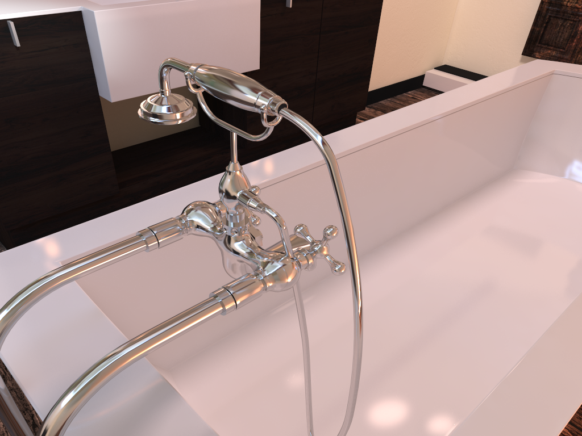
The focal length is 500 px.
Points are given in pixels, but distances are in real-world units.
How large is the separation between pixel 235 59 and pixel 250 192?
1431mm

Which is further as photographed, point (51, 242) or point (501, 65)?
point (501, 65)

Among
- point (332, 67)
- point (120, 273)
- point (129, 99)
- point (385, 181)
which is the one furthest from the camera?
point (332, 67)

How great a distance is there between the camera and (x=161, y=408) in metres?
0.62

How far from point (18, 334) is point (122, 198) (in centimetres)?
131

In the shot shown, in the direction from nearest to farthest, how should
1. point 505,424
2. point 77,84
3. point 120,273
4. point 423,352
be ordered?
point 505,424 → point 120,273 → point 423,352 → point 77,84

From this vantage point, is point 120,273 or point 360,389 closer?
point 120,273

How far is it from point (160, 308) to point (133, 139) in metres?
1.41

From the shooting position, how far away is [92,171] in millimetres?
1771

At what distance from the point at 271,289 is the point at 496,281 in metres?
1.04

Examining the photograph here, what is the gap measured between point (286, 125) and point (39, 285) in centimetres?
190

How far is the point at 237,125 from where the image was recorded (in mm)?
2224

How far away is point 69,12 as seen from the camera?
1.47 metres

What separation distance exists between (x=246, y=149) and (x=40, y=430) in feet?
6.13

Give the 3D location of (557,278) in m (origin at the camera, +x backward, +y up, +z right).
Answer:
(-1.46, -0.12, 0.77)

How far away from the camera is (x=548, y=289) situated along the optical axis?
142 cm

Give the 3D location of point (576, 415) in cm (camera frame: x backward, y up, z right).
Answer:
(-145, -51, 82)

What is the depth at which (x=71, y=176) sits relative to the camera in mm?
1724

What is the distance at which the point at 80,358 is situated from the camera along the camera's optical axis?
26.5 inches

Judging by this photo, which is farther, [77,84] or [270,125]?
[77,84]

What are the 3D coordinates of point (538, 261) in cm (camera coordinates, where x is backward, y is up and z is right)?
(-152, -7, 75)

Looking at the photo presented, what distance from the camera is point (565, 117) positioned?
75.7 inches

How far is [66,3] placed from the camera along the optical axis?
150cm
